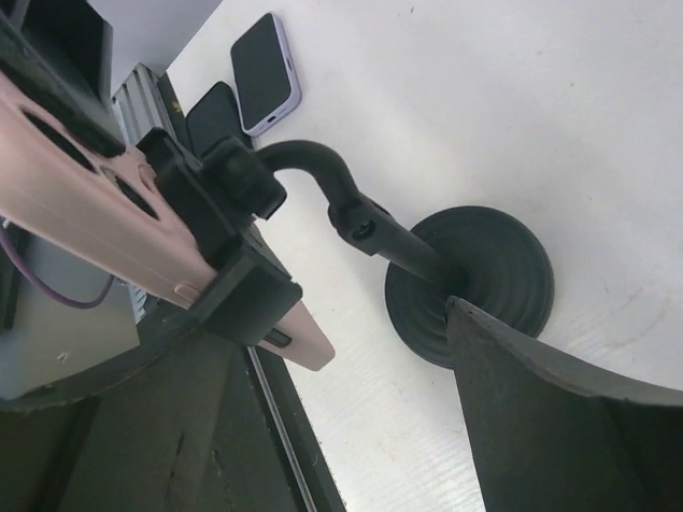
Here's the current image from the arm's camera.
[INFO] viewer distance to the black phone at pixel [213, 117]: 49.2 centimeters.
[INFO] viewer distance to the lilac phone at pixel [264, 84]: 45.2 centimeters.
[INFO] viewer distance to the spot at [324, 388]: 32.9 centimeters.
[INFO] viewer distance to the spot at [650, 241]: 23.8 centimeters.
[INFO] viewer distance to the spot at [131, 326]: 48.5 centimeters.
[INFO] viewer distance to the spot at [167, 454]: 9.4 centimeters.
